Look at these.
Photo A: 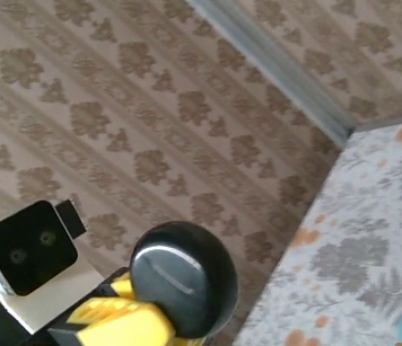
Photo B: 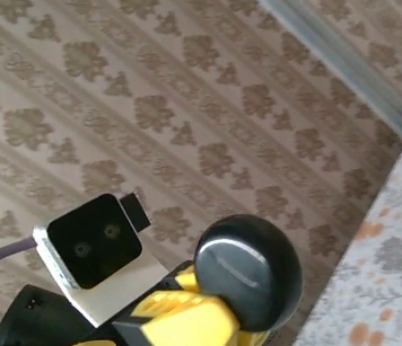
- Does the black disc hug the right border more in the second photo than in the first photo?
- Yes
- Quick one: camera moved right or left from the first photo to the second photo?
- Left
